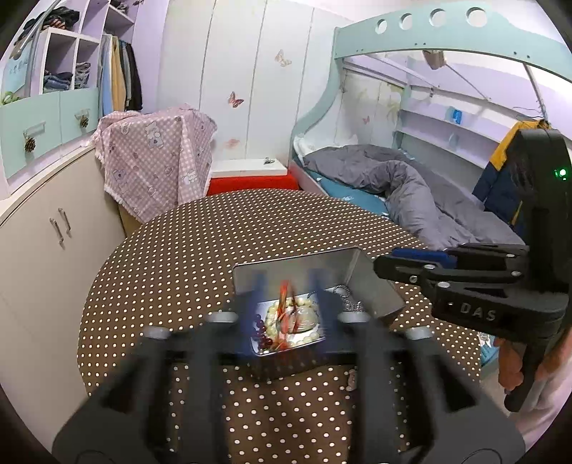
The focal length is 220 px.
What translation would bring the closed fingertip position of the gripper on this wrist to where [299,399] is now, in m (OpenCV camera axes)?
(0.011, 0.123, 0.016)

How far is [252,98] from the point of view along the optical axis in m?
1.503

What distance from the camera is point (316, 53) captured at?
141.1 centimetres

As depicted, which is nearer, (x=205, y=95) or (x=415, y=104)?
(x=205, y=95)

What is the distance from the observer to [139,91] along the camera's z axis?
1.042 metres

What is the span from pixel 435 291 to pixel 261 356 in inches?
4.45

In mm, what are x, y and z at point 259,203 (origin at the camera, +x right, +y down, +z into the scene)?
(-55, -34, 441)

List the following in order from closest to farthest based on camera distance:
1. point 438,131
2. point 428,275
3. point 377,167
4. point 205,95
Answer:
1. point 428,275
2. point 377,167
3. point 205,95
4. point 438,131

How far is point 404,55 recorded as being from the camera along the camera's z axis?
1.516m

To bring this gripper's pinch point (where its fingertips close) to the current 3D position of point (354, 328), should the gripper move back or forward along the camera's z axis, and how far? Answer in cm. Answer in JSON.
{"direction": "back", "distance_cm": 5.4}

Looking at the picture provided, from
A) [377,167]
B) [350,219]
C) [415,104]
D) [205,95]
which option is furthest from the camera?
[415,104]

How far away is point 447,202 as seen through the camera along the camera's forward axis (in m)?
1.045

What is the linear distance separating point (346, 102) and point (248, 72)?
2.908 ft

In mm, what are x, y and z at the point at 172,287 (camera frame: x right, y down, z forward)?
(-141, 83, 237)

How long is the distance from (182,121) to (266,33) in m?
1.094

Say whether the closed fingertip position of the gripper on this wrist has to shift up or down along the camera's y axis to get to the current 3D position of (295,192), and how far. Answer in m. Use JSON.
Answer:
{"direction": "up", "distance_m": 0.097}

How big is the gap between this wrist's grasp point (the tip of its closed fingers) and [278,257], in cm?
18.2

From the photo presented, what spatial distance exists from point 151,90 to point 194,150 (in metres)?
0.748

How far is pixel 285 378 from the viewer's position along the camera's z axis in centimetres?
16.5

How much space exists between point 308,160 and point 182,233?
52.20 inches

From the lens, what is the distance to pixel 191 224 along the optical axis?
1.167 ft

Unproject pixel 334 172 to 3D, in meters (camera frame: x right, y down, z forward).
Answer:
(0.310, -0.319, 1.405)

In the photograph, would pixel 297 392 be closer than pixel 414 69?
Yes

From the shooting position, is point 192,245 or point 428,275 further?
point 192,245

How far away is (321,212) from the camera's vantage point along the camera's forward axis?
1.439 feet

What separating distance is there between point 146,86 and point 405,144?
2.399m

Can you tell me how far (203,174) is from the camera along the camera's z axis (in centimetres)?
135.0
